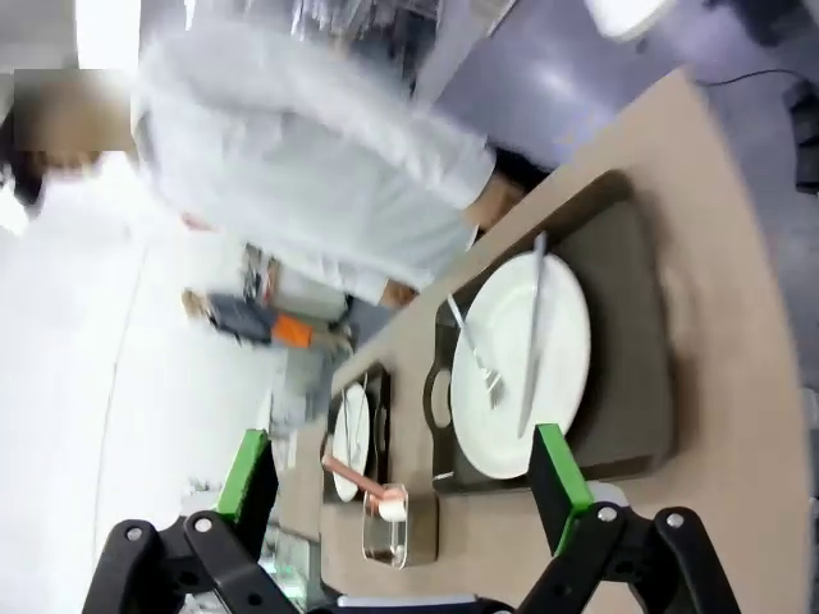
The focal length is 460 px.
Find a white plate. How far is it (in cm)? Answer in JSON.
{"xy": [499, 316], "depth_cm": 57.7}
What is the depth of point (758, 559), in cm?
22.2
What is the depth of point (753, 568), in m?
0.223
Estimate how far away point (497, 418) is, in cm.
53.8
